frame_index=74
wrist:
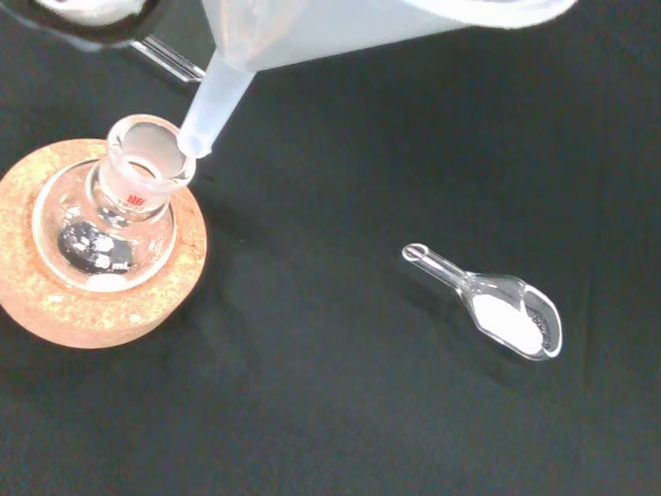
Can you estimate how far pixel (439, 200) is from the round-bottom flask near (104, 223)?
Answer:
Roughly 0.21 m.
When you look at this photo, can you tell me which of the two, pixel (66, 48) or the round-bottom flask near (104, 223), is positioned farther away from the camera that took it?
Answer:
Pixel (66, 48).
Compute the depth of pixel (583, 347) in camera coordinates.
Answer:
Roughly 0.39 m.
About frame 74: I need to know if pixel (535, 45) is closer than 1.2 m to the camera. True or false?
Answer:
True.
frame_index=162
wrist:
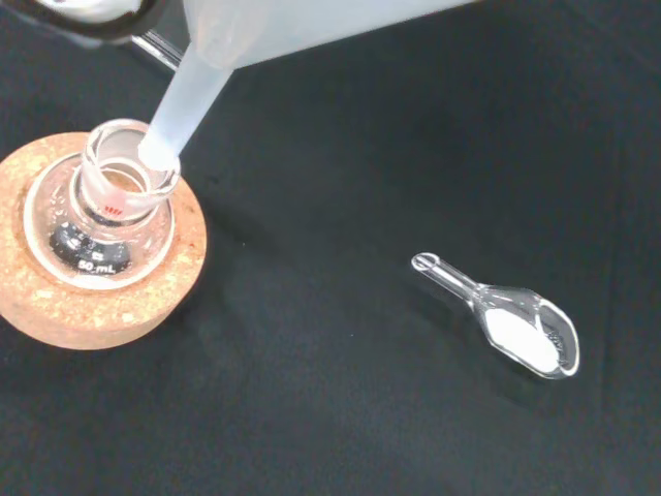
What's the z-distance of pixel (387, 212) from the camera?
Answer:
Roughly 0.34 m.
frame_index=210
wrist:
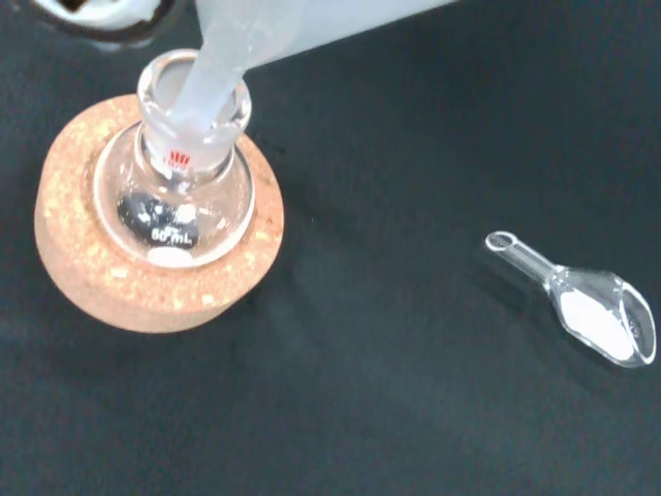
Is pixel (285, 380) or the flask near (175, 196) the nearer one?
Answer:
The flask near (175, 196).
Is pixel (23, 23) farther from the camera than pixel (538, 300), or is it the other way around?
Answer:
Pixel (538, 300).
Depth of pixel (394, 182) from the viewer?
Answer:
Roughly 0.30 m.
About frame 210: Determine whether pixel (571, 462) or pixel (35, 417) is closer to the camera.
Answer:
Pixel (35, 417).
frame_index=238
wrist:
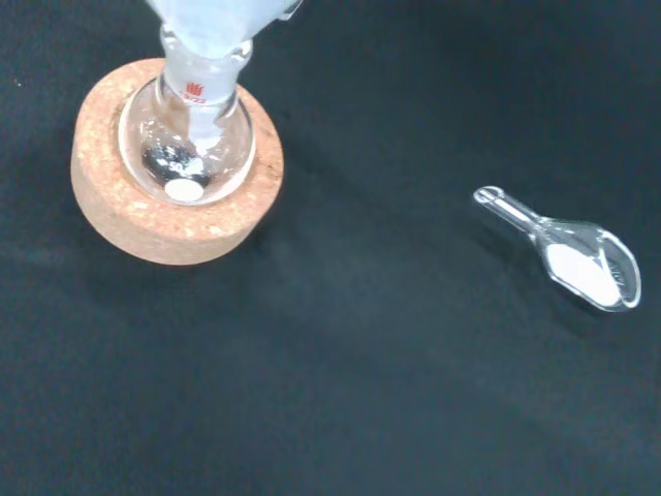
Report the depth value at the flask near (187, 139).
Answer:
Roughly 0.22 m.
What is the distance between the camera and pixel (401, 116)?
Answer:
Roughly 0.34 m.
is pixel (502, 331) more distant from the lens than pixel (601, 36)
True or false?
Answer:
False.
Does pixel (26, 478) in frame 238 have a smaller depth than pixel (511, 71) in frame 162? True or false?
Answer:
True.
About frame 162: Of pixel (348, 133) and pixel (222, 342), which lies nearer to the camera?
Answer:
Pixel (222, 342).
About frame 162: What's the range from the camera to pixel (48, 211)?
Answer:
Roughly 0.22 m.
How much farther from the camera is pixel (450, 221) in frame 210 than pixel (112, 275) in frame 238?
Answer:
0.06 m.
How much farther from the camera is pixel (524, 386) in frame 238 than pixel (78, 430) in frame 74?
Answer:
0.07 m.
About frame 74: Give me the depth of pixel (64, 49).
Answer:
Roughly 0.29 m.
